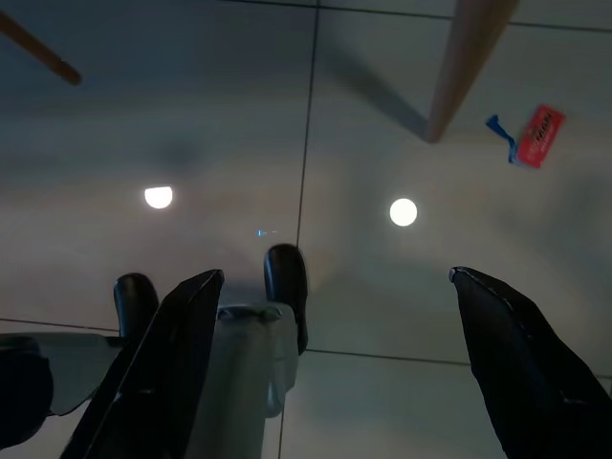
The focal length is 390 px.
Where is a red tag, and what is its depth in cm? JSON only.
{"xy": [542, 128], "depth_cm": 62.8}
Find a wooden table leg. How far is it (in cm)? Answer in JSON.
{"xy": [481, 19], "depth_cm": 29.7}
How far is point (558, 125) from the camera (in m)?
0.63
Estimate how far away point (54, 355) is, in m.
0.43
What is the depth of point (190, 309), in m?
0.09
